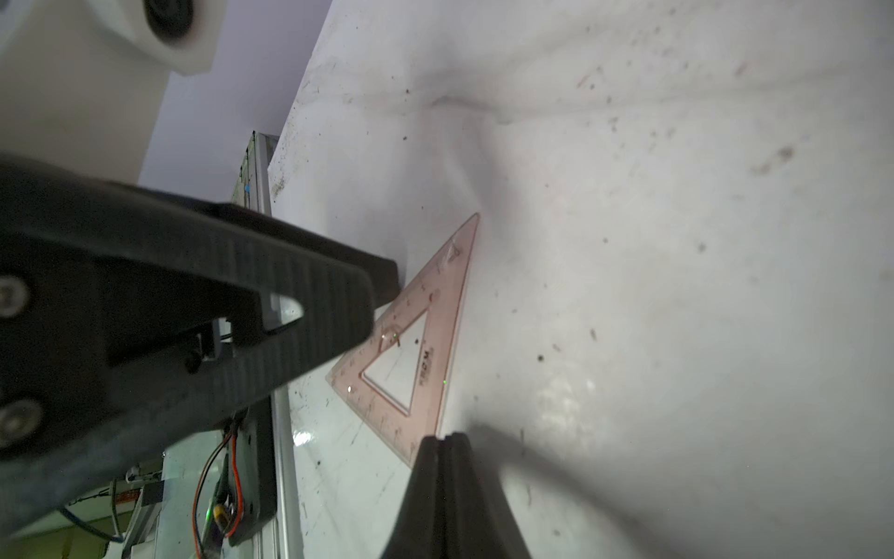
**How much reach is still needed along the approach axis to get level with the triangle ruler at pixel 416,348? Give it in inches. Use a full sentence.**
To be level with the triangle ruler at pixel 416,348, the gripper must still advance 1.3 inches.

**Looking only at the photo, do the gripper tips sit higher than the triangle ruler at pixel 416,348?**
No.

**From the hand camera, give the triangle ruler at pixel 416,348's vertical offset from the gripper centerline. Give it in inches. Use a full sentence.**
The up/down offset of the triangle ruler at pixel 416,348 from the tool axis, in the gripper's frame, is 0.4 inches up.

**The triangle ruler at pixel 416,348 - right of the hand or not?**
no

